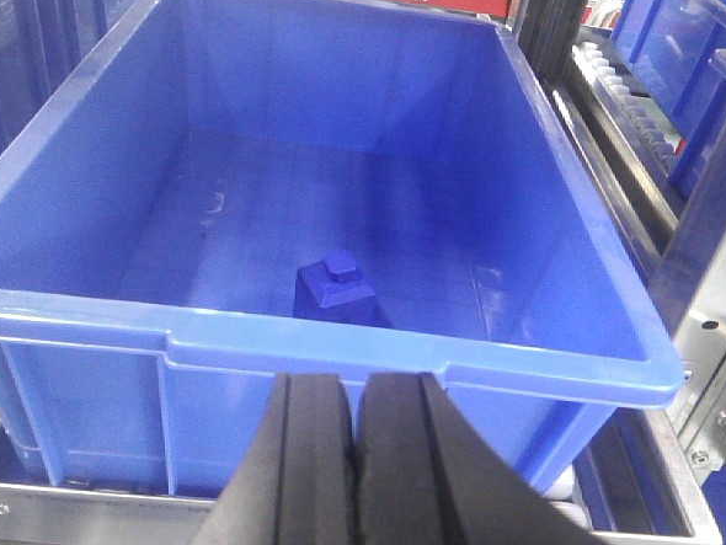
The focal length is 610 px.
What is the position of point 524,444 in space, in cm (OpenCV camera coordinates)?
(8.6, 9.2, 33.2)

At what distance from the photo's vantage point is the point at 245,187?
2.036 ft

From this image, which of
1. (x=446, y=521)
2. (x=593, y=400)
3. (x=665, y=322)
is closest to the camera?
(x=446, y=521)

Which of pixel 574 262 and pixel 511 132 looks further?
pixel 511 132

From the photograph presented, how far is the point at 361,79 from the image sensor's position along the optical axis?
0.651 meters

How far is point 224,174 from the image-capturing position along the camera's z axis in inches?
24.90

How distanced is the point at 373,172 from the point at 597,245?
1.166ft

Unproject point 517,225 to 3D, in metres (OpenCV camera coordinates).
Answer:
(0.123, -0.037, 0.486)

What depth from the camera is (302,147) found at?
69.5 centimetres

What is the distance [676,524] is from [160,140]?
51.8 centimetres

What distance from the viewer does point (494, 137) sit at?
56.7 cm

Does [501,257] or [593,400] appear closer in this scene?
[593,400]

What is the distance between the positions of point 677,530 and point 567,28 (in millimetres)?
746

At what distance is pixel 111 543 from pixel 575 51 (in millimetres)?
974

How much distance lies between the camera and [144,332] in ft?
0.851

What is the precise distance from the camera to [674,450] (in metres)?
0.450

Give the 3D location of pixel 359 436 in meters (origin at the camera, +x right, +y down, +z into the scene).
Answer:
(-0.001, 0.025, 0.094)

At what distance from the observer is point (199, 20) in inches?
24.07

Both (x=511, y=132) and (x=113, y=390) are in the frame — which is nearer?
(x=113, y=390)

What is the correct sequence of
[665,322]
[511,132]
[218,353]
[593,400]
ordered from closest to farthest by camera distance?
1. [218,353]
2. [593,400]
3. [665,322]
4. [511,132]

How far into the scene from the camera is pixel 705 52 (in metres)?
0.803

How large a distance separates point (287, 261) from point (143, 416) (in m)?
0.253

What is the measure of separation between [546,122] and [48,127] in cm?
34.5
